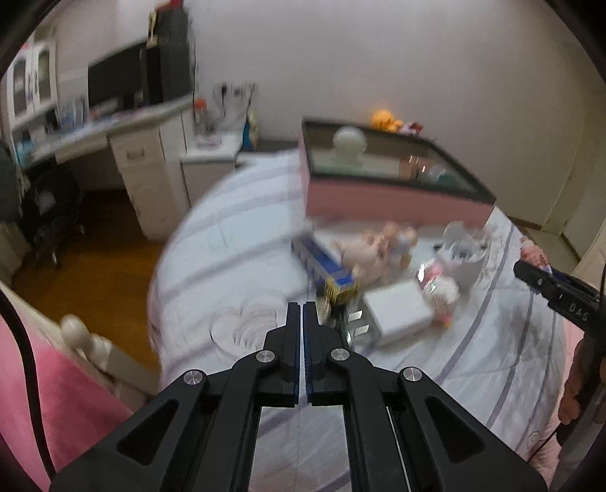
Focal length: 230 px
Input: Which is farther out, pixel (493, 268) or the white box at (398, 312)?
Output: I'd go with pixel (493, 268).
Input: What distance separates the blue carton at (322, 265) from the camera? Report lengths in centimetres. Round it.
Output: That's 17 centimetres.
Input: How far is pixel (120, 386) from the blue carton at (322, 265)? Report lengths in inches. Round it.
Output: About 21 inches apart.
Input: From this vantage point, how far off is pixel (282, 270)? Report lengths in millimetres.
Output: It's roughly 193 millimetres from the lens.
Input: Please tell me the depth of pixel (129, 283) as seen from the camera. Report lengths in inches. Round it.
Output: Depth: 37 inches.
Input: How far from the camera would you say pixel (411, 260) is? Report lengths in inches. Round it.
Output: The depth is 8 inches.
